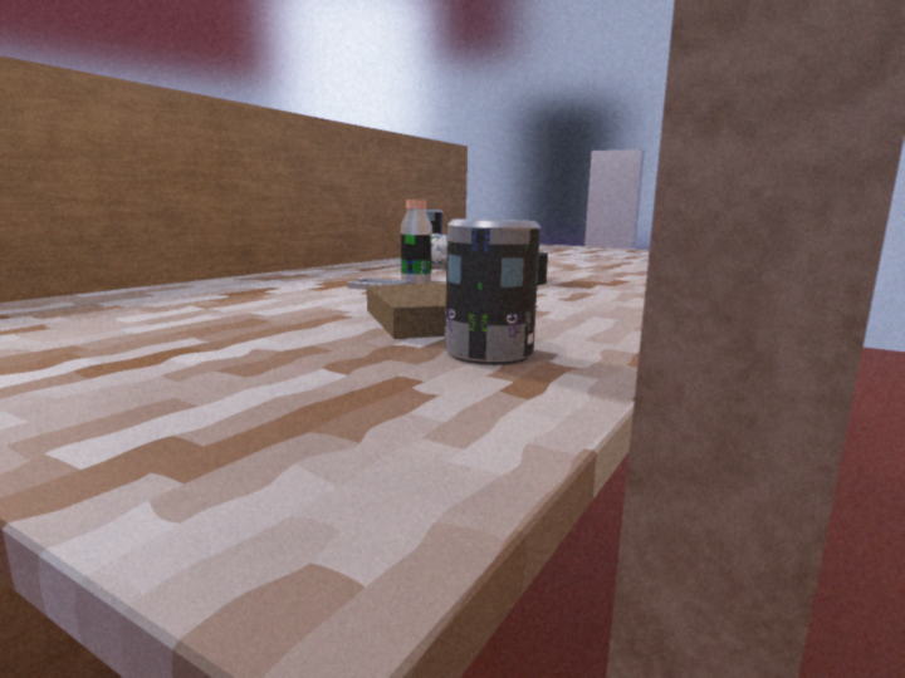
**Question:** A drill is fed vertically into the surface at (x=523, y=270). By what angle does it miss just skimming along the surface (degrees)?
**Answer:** 0

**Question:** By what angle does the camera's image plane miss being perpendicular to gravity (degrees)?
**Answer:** 77

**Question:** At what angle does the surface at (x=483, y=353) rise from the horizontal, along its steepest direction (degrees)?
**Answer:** 89

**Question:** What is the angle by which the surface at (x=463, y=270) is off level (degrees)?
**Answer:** 90

